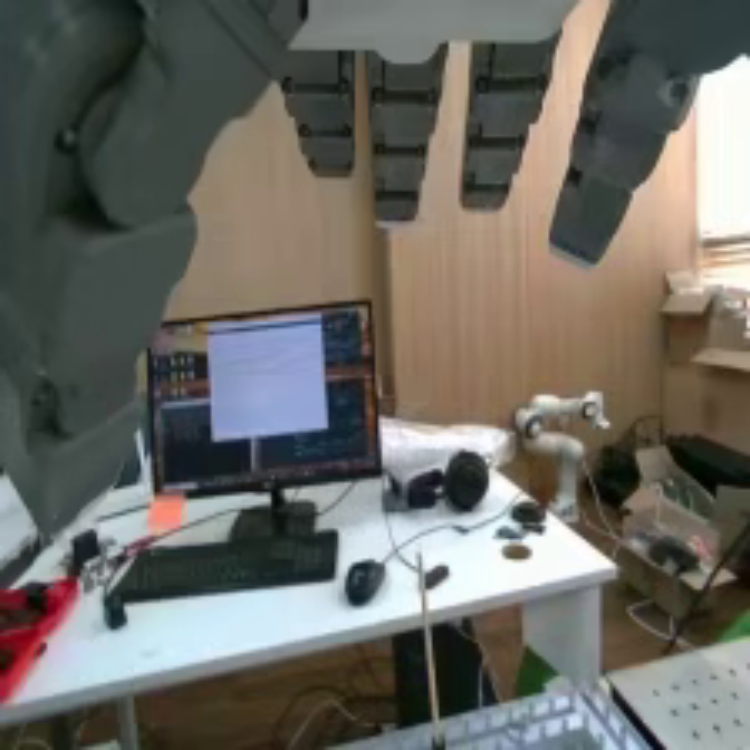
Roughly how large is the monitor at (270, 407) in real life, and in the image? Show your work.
True span ≈ 53.7 cm
Edges: (151, 419), (377, 397)
Span in the image = √((377 - 151)² + (419 - 397)²) = 227 px
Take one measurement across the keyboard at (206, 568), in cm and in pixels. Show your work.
True span ≈ 42.8 cm
Edges: (127, 577), (336, 554)
Span in the image = √((336 - 127)² + (577 - 554)²) = 210 px
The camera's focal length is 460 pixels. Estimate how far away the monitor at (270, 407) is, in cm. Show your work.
Distance = focal length · true span / span in the image = 460 · 53.7 / 227 = 108.8 cm
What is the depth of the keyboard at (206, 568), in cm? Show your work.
Distance = focal length · true span / span in the image = 460 · 42.8 / 210 = 93.8 cm
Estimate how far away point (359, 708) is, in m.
1.65
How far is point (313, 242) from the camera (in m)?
2.69
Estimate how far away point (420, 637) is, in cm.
113.8
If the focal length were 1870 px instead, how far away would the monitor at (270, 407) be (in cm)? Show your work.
Distance = focal length · true span / span in the image = 1870 · 53.7 / 227 = 442.4 cm
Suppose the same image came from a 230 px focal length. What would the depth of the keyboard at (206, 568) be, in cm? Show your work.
Distance = focal length · true span / span in the image = 230 · 42.8 / 210 = 46.9 cm
